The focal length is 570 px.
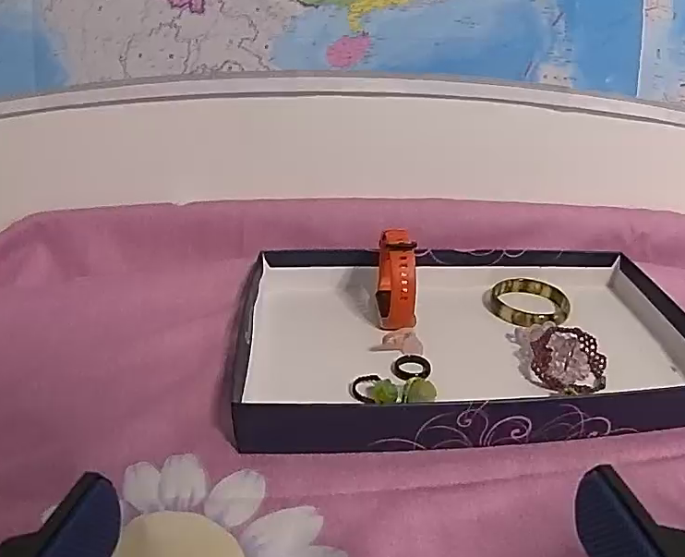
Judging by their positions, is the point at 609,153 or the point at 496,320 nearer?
the point at 496,320

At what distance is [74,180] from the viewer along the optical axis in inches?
19.20

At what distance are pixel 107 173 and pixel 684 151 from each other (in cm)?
56.8

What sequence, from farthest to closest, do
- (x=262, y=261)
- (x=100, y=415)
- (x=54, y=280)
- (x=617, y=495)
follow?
1. (x=54, y=280)
2. (x=262, y=261)
3. (x=100, y=415)
4. (x=617, y=495)

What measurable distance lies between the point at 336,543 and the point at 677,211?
506 mm

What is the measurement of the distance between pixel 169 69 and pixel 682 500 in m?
0.49

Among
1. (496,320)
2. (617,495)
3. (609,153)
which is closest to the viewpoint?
(617,495)

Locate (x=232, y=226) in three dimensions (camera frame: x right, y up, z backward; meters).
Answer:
(-0.096, 0.046, -0.491)

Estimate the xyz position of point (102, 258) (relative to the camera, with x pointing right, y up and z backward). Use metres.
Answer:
(-0.217, 0.021, -0.483)

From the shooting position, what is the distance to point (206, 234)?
1.606ft

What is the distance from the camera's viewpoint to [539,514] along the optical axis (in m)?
0.23

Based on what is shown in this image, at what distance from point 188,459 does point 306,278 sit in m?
0.20

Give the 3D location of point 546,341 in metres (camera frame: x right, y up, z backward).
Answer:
(0.129, -0.039, -0.343)

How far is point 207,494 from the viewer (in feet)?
0.80

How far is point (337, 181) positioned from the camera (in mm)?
504

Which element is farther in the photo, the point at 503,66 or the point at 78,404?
the point at 503,66

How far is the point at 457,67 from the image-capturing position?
465mm

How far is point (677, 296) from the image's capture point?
42.2cm

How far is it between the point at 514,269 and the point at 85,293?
0.35m

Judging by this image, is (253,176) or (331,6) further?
(253,176)

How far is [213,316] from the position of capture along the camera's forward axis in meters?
0.40

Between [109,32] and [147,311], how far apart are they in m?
0.25

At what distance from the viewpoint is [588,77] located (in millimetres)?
470
